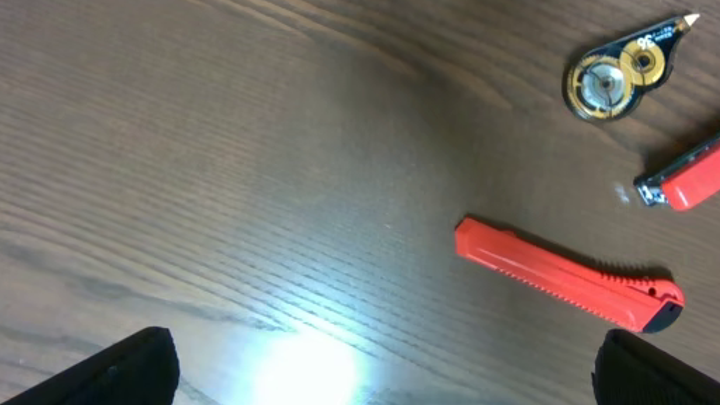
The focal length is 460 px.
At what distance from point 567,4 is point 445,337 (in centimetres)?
23.1

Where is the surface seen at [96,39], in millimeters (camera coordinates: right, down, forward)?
(-171, -106, 300)

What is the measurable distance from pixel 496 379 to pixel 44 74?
1.165 ft

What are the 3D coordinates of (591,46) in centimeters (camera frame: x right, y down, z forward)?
(15.1, -10.1, 28.6)

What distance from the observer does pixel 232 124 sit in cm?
29.8

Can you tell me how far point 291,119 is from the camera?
0.972 ft

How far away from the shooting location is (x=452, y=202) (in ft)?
0.962

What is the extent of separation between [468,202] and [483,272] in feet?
0.153

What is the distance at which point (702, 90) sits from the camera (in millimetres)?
284

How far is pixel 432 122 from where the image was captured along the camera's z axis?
0.959 feet

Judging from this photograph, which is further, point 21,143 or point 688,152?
point 21,143

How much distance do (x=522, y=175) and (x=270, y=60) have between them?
7.08 inches

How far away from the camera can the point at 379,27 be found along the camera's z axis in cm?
29.2

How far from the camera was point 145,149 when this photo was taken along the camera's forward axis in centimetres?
30.1

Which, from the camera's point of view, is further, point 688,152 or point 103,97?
point 103,97

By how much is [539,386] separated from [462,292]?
8.0 cm

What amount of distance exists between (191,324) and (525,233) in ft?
0.738

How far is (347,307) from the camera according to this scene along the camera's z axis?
29.8 centimetres

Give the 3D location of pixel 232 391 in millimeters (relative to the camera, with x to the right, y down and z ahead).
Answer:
(-83, 124, 303)

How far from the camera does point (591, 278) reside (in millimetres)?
278
